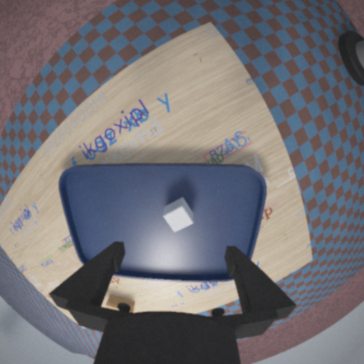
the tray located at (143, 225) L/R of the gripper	left
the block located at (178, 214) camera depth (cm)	18.4
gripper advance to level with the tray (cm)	9.2
